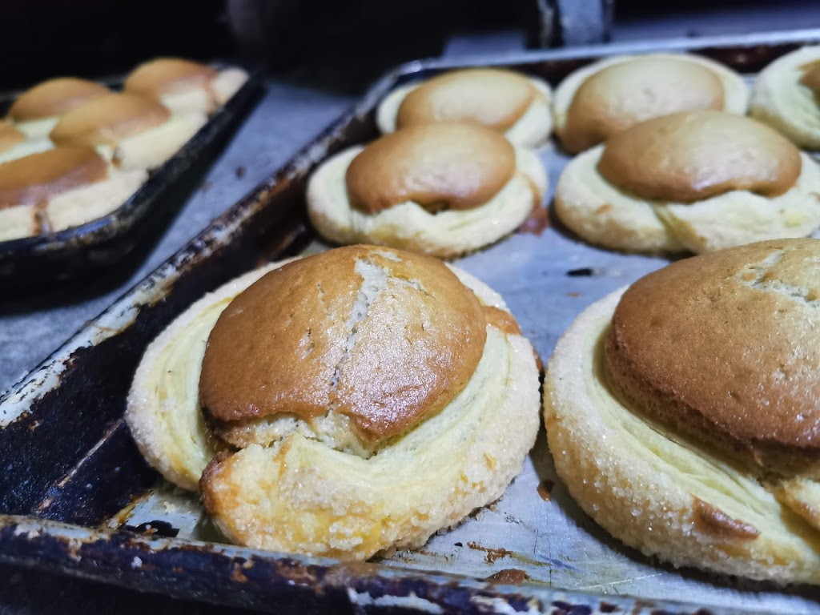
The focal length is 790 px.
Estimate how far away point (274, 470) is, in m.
0.20
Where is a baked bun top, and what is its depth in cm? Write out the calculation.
Pixel: (347, 342)
Edges: (204, 362), (484, 322)
Apparent size = √((484 - 204)² + (362 - 322)²) = 283 px
Physical size ≈ 7.8 cm
Distance = focal length × physical size / apparent size = 790 × 7.8 / 283 = 21.8 cm
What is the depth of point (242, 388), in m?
0.21
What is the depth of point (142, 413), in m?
0.23
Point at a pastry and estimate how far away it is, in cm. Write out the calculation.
Pixel: (339, 400)
Edges: (126, 416), (536, 387)
Apparent size = √((536 - 126)² + (416 - 387)²) = 411 px
Physical size ≈ 11.1 cm
Distance = focal length × physical size / apparent size = 790 × 11.1 / 411 = 21.3 cm
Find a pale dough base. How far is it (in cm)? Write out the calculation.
Pixel: (326, 476)
Edges: (135, 437), (522, 456)
Apparent size = √((522 - 135)² + (456 - 437)²) = 387 px
Physical size ≈ 10.1 cm
Distance = focal length × physical size / apparent size = 790 × 10.1 / 387 = 20.6 cm
